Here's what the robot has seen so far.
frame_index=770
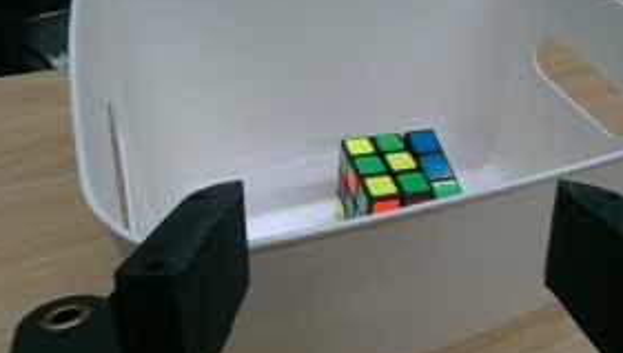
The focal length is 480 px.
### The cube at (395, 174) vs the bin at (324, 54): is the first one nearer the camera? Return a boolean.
true

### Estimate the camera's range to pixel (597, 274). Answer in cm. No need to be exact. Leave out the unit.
8

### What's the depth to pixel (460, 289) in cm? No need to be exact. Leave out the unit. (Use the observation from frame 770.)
19

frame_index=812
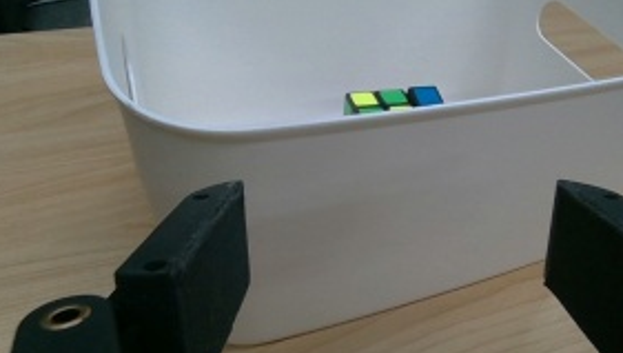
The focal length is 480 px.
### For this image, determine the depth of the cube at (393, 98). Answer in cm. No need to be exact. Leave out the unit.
29

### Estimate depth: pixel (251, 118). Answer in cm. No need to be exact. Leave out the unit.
34

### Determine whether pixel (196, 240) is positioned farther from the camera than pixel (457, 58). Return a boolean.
false

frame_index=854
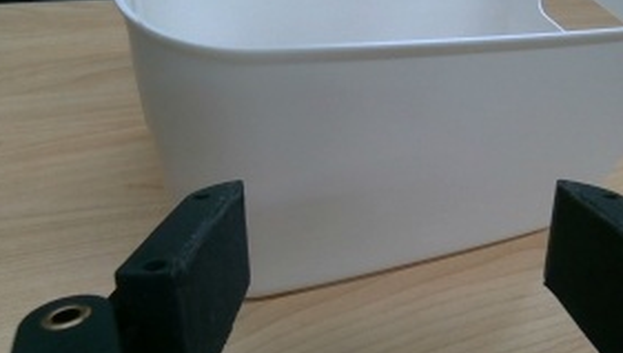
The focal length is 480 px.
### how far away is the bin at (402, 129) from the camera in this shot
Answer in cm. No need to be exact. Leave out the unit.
17

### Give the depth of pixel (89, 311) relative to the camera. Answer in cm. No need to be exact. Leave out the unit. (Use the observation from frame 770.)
7

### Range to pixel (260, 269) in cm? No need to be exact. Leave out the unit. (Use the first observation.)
13

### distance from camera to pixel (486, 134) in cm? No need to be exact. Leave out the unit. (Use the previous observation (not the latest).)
16

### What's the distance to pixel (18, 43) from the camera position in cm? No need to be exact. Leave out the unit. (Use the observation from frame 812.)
41

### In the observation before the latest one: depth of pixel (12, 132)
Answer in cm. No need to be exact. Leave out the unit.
33

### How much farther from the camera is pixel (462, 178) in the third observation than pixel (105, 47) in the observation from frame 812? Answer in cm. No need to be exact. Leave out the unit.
6

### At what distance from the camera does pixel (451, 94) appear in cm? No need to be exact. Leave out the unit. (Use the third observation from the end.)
35

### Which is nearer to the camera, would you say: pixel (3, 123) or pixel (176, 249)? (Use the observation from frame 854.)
pixel (176, 249)

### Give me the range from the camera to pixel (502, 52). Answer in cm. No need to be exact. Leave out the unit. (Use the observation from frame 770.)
32

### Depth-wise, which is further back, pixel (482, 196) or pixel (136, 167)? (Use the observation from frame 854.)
pixel (136, 167)

